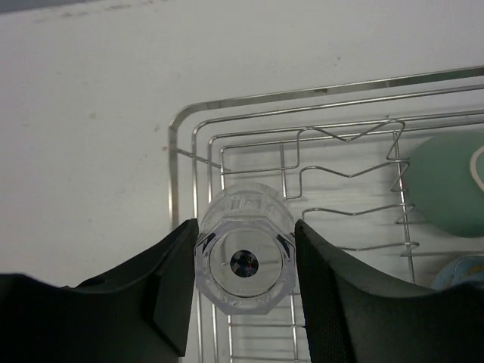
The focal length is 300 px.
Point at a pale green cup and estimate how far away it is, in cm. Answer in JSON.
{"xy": [446, 185], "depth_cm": 22.6}
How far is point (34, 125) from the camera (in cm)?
38.1
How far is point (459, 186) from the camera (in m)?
0.217
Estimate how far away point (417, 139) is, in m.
0.298
